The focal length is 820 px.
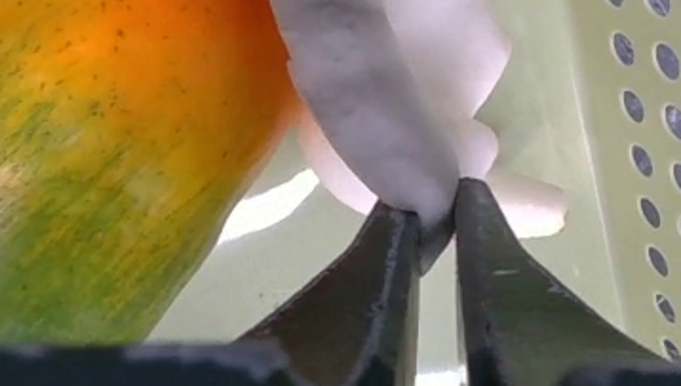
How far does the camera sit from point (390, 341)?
0.08 m

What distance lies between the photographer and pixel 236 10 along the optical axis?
138mm

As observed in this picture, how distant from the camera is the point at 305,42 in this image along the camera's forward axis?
0.444 ft

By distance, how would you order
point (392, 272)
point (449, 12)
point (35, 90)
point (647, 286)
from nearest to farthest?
1. point (392, 272)
2. point (35, 90)
3. point (449, 12)
4. point (647, 286)

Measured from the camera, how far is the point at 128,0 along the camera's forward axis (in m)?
0.13

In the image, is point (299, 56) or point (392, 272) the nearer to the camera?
point (392, 272)

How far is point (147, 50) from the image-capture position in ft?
0.42

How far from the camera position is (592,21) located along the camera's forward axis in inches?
7.44

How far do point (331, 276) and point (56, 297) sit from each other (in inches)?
2.04

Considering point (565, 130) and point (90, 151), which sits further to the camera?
point (565, 130)

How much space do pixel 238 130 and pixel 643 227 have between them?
4.67 inches

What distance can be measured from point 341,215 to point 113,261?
0.08 metres

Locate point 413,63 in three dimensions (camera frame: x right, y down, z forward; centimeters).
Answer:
(1.4, -2.5, 15.9)

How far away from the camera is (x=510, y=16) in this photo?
0.19 m

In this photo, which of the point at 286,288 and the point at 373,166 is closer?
the point at 373,166

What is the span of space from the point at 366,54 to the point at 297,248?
75mm

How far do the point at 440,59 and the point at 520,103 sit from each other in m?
0.05

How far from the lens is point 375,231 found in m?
0.12

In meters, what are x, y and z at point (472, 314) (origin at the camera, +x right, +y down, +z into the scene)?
(0.014, 0.013, 0.089)

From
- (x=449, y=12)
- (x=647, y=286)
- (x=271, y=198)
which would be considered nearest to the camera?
(x=449, y=12)

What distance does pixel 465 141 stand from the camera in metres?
0.16

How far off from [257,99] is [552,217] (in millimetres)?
83

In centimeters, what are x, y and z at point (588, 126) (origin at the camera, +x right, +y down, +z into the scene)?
(6.6, -1.7, 21.1)
